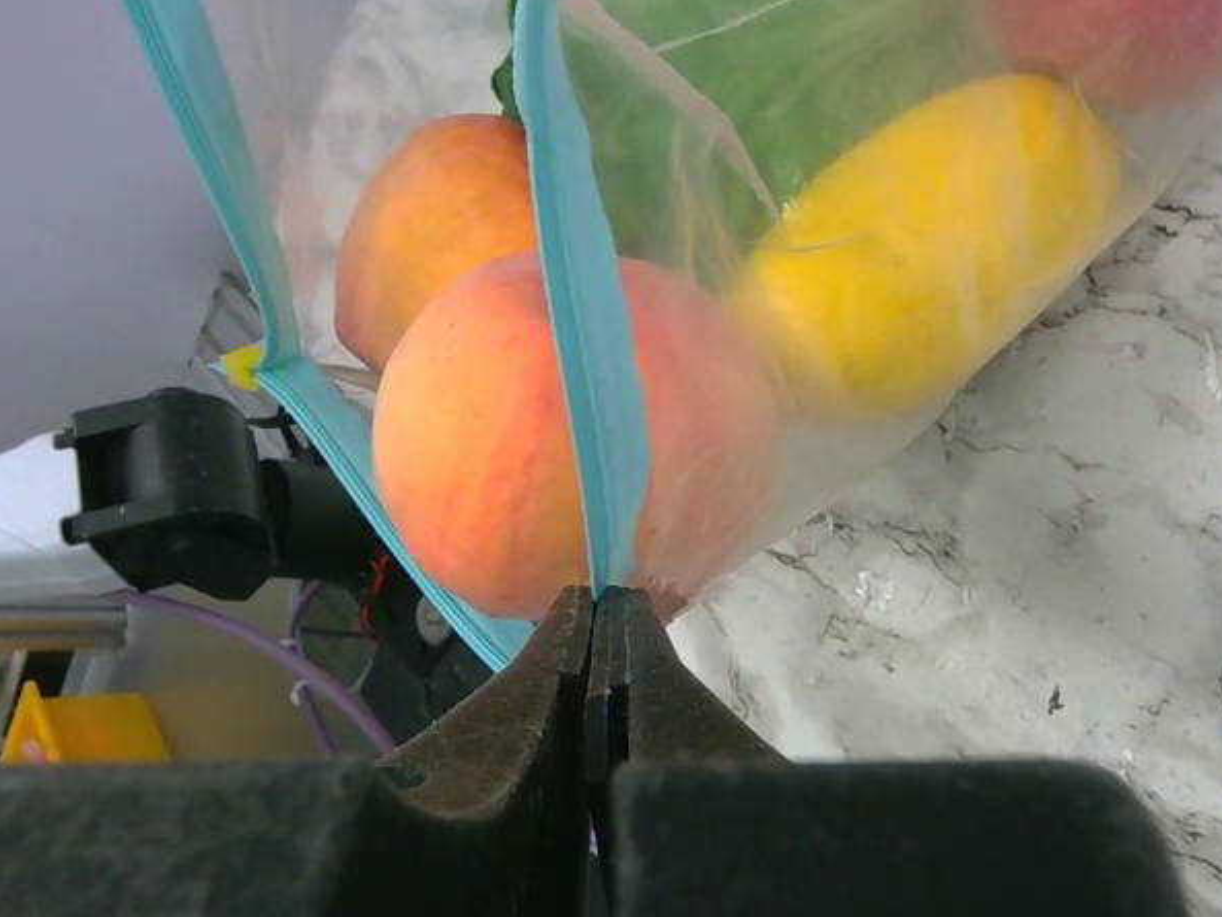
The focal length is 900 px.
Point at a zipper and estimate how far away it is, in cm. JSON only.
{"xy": [569, 303], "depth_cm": 12.5}
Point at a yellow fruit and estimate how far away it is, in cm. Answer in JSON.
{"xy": [920, 231], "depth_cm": 18.3}
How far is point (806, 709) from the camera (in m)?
0.320
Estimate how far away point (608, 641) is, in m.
0.120
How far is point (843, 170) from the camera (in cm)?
19.0
